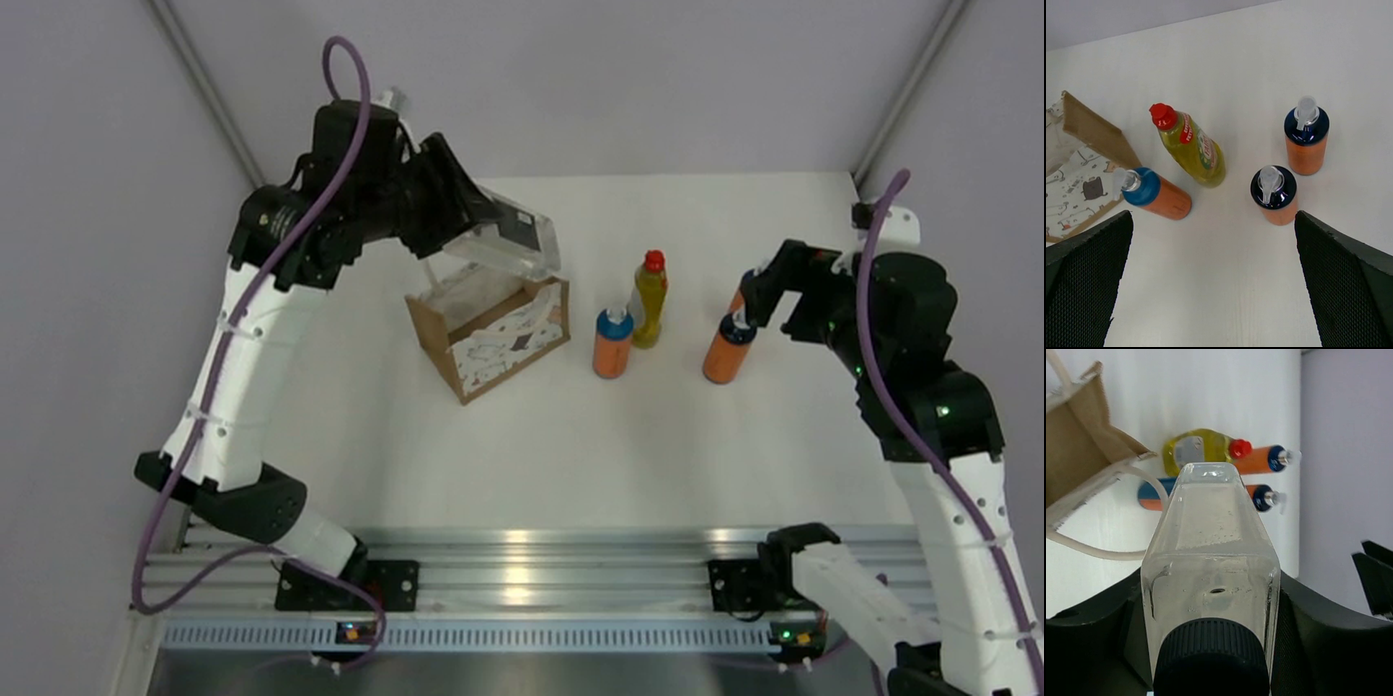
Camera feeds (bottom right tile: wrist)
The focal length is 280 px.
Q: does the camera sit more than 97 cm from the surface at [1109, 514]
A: nope
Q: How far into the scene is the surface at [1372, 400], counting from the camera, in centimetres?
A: 72.8 cm
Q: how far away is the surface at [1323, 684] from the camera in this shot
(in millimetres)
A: 63 mm
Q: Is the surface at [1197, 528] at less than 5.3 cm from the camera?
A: nope
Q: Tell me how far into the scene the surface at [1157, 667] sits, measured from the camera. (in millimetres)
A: 81 mm
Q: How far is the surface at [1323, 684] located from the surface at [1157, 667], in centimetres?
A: 4.5 cm
